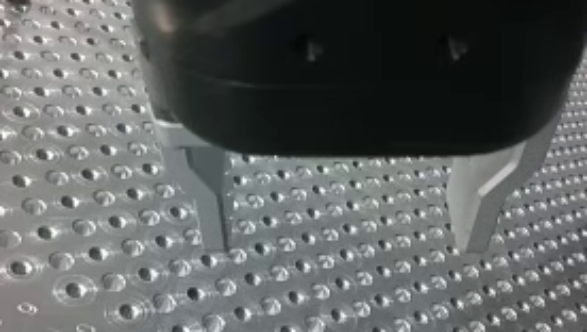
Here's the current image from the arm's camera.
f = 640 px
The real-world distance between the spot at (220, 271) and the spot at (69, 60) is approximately 146 mm.
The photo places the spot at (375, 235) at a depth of 327 mm.
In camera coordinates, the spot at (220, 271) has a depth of 264 mm.
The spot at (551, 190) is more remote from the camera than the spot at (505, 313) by 128 mm.
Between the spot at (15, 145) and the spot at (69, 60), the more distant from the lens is the spot at (69, 60).
